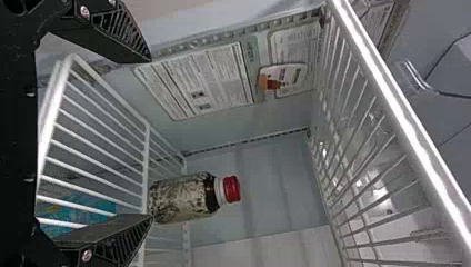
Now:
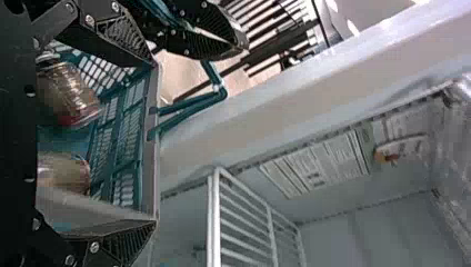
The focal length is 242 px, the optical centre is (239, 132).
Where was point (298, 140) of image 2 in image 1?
[176, 40]
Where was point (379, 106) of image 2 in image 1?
[263, 14]
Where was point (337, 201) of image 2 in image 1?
[224, 131]
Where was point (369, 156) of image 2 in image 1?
[254, 80]
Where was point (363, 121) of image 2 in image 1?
[248, 30]
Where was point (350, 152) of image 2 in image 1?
[235, 71]
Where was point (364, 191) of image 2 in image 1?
[250, 123]
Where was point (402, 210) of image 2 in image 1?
[280, 147]
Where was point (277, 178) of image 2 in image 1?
[157, 90]
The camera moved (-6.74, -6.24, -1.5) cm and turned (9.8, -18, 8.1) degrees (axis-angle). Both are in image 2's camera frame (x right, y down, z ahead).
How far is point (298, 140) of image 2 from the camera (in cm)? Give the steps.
Match in image 1: (176, 40)
Lens distortion: small
With the camera's turn undone = (176, 40) rotated by (-9.8, 18, -8.1) degrees = (246, 91)
Shift in x = 246 - 298 = -52 px
Pixels from centre = 246 - 239 = 7 px
Depth = (focal length × move right - pixels from centre × move ahead) / shift = (242 × (-6.74) - 7 × (-1.5)) / (-52) = (-1631.08 - (-10.5)) / (-52) = -1620.58 / (-52) = 31.2 cm
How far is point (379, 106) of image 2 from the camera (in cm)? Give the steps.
Match in image 1: (263, 14)
Lens distortion: small
With the camera's turn undone = (263, 14) rotated by (-9.8, 18, -8.1) degrees = (326, 48)
Shift in y = 48 - 106 = -58 px
Pixels from centre = 48 - 132 = -84 px
Depth = (focal length × move down - pixels from centre × move ahead) / shift = (242 × (-6.24) - (-84) × (-1.5)) / (-58) = (-1510.08 - 126) / (-58) = -1636.08 / (-58) = 28.2 cm
